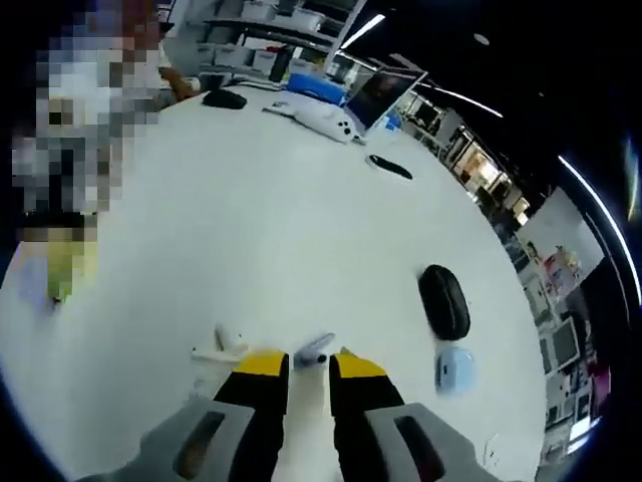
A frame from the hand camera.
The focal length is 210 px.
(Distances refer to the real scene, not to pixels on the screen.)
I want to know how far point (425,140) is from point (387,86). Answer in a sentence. They're about 5.742 meters apart.
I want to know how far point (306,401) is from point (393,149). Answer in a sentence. They're about 0.701 meters apart.
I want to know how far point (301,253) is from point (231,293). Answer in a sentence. They're about 0.069 meters apart.
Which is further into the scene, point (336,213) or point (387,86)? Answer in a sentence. Point (387,86) is further.
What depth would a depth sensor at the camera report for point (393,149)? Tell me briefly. About 0.593 meters.
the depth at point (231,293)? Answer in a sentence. Point (231,293) sits about 0.133 meters away.
